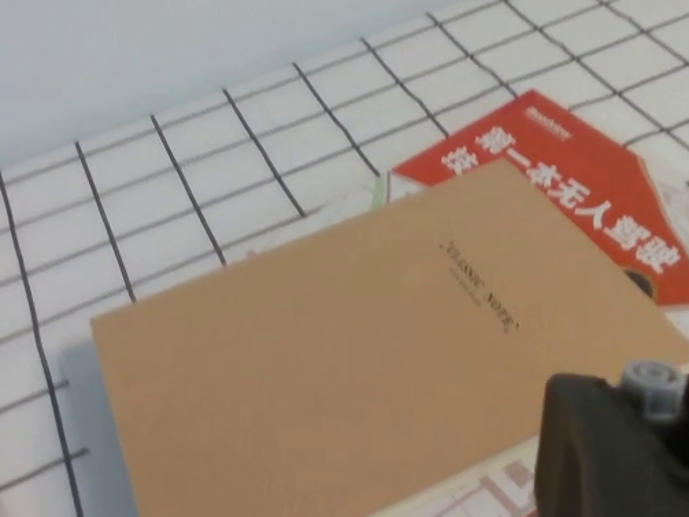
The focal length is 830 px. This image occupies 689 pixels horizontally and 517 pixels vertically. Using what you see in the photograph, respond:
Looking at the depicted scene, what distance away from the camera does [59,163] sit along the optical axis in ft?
1.630

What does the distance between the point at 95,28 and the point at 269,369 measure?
0.809ft

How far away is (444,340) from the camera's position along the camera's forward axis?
1.091ft

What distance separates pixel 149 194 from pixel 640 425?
1.310 ft

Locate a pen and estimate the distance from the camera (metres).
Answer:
(652, 388), 0.112 metres

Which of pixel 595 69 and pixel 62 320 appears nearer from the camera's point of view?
pixel 62 320

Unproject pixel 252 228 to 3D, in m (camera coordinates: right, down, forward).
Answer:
(-0.048, -0.016, 0.437)

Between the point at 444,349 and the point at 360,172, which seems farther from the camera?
the point at 360,172

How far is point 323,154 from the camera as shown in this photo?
471 mm

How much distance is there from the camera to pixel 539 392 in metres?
0.310

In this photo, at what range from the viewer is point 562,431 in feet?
0.342

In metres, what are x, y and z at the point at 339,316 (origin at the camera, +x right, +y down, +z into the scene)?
(-0.002, 0.024, 0.350)

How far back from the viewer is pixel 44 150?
1.663ft

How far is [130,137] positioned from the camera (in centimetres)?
50.5

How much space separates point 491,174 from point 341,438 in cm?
15.6

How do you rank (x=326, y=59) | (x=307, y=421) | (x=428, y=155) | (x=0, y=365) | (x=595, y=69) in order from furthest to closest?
1. (x=326, y=59)
2. (x=595, y=69)
3. (x=428, y=155)
4. (x=0, y=365)
5. (x=307, y=421)

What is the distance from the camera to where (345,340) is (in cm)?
34.0

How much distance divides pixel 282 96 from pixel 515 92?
14.0cm
